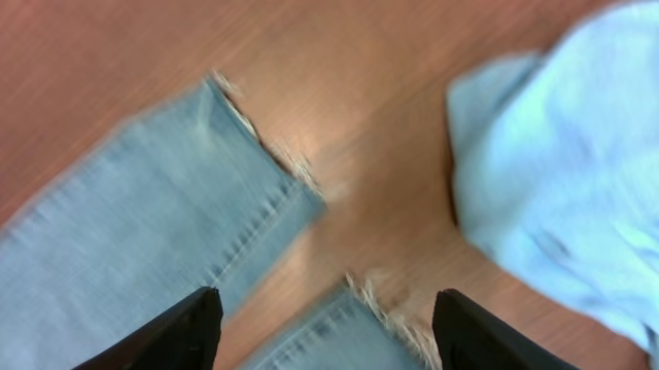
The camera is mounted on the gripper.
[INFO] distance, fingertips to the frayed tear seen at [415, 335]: 16.2 centimetres
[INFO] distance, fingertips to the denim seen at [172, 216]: 18.0 centimetres
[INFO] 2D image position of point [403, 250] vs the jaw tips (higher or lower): higher
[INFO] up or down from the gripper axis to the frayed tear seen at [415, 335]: down
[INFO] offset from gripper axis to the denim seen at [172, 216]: left by 11.1 centimetres; down by 4.9 centimetres
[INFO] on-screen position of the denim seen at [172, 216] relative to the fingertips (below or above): above
